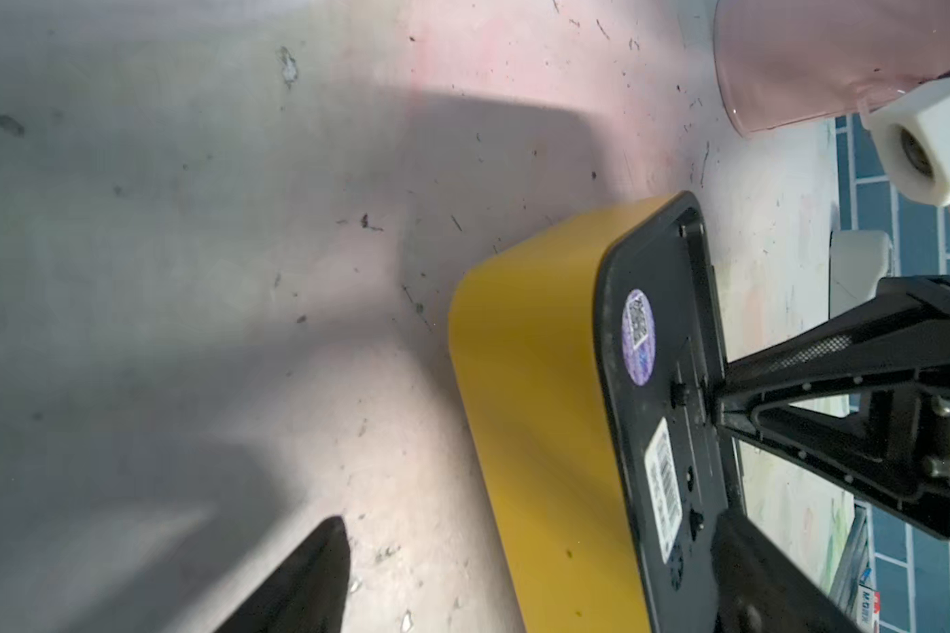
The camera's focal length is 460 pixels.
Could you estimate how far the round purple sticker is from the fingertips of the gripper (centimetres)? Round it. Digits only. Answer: 4
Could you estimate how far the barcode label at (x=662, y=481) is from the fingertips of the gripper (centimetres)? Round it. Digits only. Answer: 3
